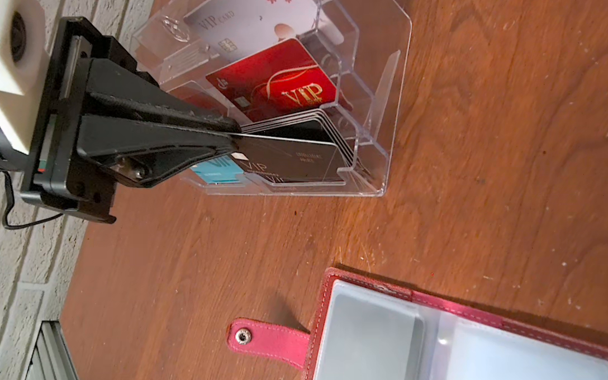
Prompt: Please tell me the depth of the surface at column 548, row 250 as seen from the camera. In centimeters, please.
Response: 15.9 centimeters.

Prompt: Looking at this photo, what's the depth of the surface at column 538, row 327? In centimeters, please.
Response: 15.2 centimeters.

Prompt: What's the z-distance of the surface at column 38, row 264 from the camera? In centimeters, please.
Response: 64.0 centimeters.

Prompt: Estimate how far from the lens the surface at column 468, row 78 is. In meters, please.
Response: 0.205 meters.

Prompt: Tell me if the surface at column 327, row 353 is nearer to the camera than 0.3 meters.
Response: Yes.

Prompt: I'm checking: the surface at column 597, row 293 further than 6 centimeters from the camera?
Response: Yes.

